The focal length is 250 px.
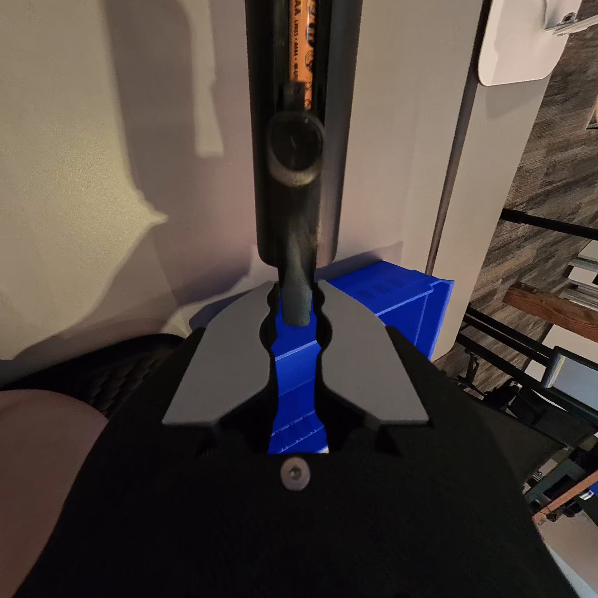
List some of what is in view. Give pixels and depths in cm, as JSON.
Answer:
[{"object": "remote", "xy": [336, 162], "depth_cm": 10.1}]

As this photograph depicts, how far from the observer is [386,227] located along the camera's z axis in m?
0.343

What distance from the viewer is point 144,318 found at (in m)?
0.251

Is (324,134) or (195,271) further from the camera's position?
(195,271)

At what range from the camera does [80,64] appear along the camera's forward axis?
15.5 centimetres

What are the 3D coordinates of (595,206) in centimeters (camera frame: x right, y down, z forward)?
(303.8, -94.8, 256.6)

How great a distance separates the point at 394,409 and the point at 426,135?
349 millimetres

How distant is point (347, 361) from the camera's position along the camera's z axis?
8.1 centimetres

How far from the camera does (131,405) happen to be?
0.222 feet

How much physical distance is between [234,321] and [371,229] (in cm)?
28.2

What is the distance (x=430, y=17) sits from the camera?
0.237 metres

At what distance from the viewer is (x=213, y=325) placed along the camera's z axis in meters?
0.097

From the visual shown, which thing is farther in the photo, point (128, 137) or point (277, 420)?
point (277, 420)

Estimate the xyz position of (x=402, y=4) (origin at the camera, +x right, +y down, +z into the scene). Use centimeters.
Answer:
(9.1, -26.0, 22.1)

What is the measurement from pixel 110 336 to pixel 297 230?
235 millimetres

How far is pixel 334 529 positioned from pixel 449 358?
3.120 metres

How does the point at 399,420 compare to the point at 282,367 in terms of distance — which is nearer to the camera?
the point at 399,420

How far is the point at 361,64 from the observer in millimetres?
230
